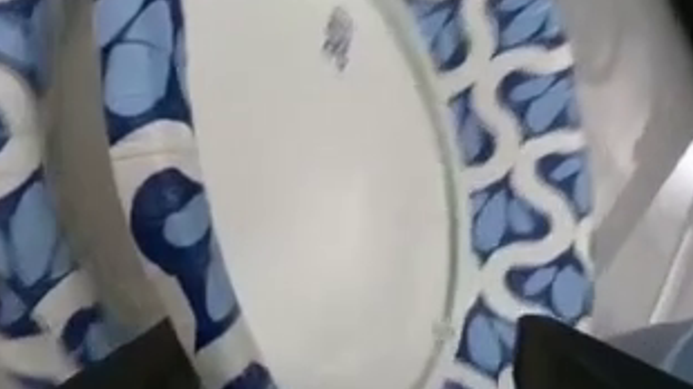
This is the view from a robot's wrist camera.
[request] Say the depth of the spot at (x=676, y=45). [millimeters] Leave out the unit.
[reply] 443
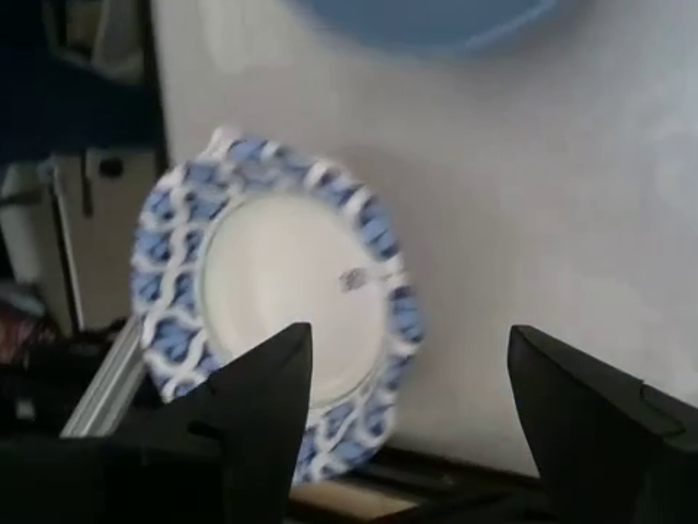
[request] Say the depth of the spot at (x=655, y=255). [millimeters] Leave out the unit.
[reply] 179
